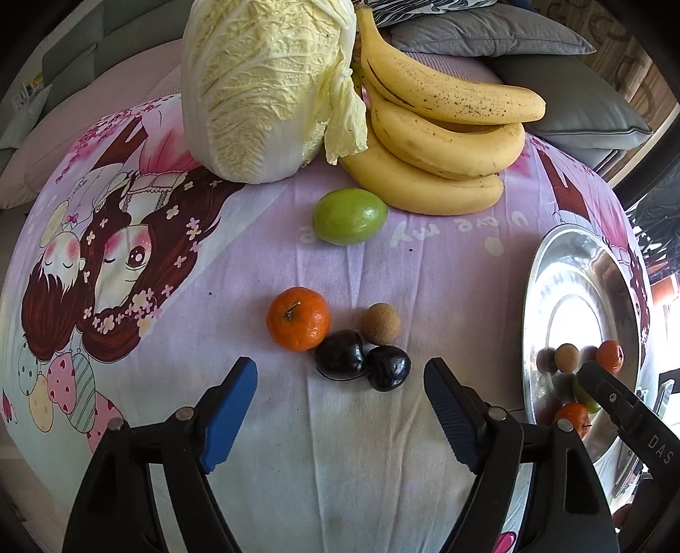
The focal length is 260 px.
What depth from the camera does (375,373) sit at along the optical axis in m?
0.146

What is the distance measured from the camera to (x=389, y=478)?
0.134 meters

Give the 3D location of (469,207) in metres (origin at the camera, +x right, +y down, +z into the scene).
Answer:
(0.111, -0.072, 0.193)

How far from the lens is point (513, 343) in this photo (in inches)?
6.52

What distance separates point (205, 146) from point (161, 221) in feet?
0.272

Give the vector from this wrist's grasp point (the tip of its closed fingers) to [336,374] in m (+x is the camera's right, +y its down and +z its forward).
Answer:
(-0.001, 0.013, 0.016)

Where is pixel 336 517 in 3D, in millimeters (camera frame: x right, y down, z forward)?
(-2, 147, 124)

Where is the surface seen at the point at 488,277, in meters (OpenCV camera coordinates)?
(0.118, -0.012, 0.180)

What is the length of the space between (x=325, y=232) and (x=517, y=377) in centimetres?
17.8

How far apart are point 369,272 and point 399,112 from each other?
0.116 meters

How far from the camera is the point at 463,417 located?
71mm

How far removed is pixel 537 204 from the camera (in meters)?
0.214

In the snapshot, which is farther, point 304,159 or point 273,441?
point 304,159

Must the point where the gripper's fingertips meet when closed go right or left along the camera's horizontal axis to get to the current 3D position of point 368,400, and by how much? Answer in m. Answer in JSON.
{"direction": "right", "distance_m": 0.019}

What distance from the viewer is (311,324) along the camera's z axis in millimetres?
141

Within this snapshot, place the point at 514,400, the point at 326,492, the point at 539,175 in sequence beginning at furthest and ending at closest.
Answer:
1. the point at 539,175
2. the point at 514,400
3. the point at 326,492

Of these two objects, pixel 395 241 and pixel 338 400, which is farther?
pixel 395 241

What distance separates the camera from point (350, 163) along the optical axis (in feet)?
0.559

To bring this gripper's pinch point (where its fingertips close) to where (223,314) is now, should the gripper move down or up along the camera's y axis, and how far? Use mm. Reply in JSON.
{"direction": "up", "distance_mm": 20}

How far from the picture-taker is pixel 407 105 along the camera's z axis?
0.139 meters

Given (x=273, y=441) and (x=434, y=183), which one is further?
(x=434, y=183)

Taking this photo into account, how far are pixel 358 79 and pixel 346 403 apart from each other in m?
0.221

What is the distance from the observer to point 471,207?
19.3cm

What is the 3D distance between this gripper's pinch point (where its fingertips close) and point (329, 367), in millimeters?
19

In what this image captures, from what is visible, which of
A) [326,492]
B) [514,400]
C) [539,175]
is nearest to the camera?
[326,492]

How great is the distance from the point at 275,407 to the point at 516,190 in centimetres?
30.1

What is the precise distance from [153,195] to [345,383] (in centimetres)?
23.5
